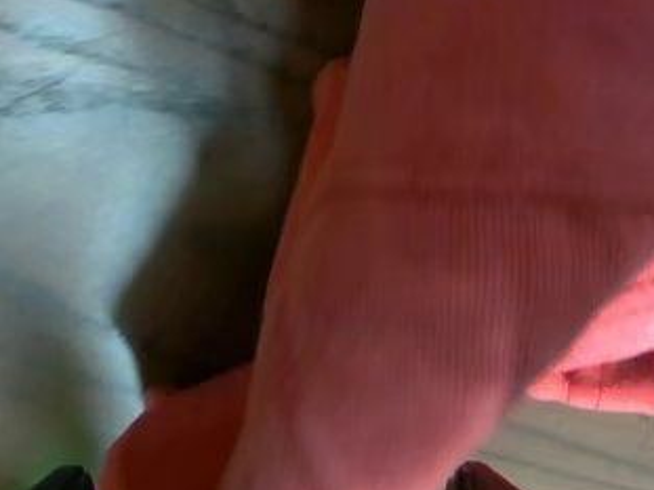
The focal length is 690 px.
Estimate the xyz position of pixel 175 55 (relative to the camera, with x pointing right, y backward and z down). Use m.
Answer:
(-0.029, -0.127, -0.036)

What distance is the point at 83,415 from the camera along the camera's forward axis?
7.00 inches

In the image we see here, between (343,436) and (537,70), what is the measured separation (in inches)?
2.21

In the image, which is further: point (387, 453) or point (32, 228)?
point (32, 228)

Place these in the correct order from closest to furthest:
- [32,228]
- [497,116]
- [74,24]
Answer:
1. [497,116]
2. [74,24]
3. [32,228]

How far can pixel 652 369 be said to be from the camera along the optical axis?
160mm

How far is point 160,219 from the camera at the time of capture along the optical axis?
0.147 metres

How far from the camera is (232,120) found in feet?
0.448

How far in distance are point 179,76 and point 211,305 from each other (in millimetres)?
58

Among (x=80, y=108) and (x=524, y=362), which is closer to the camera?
(x=524, y=362)

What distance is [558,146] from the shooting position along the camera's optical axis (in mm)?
93

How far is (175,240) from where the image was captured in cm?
15.1

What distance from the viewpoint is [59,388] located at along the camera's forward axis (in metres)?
0.171

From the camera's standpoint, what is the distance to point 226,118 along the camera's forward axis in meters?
0.136

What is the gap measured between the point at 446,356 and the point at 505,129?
0.031 m

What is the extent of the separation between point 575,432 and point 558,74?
0.145 metres

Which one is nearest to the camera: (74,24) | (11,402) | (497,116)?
(497,116)

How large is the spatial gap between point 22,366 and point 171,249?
0.173 feet

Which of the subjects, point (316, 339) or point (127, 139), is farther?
point (127, 139)

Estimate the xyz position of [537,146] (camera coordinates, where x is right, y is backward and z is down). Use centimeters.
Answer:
(2.8, -9.3, -1.3)

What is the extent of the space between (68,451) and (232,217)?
89 mm

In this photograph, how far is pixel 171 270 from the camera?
0.510 ft

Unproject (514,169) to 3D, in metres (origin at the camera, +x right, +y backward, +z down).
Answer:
(0.025, -0.094, -0.010)
